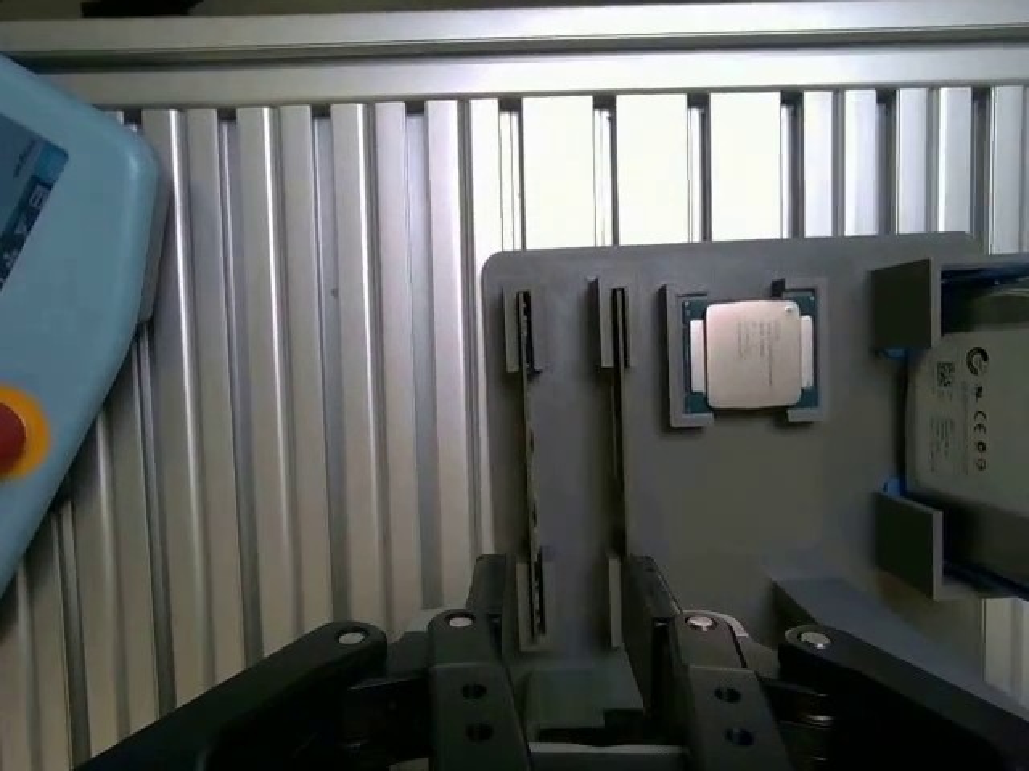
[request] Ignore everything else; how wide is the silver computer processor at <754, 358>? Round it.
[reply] My estimate is 0.04 m.
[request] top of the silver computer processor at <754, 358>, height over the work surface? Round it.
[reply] It reaches 0.02 m.
